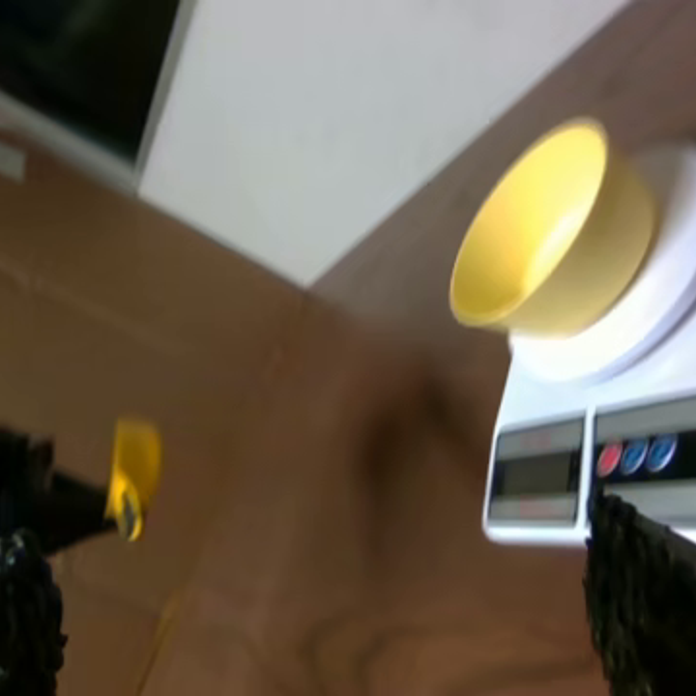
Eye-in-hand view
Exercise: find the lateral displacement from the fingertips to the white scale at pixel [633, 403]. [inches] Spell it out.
Right six inches.
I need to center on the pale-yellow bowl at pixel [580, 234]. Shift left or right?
Right.
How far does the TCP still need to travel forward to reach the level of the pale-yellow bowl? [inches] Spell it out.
Eight inches.
